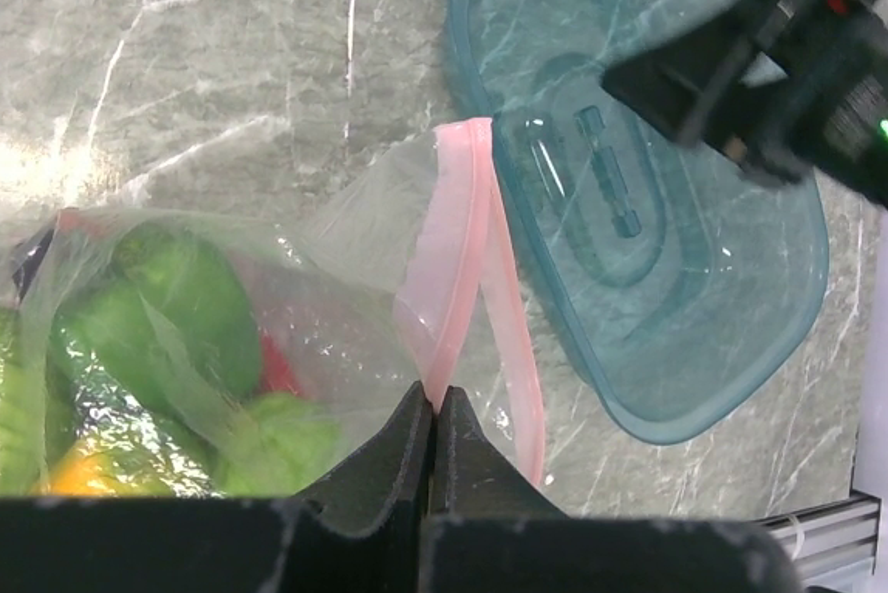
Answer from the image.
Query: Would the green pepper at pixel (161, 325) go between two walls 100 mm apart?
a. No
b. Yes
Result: b
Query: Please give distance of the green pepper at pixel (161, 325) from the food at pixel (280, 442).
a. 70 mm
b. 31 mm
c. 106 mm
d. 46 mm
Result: a
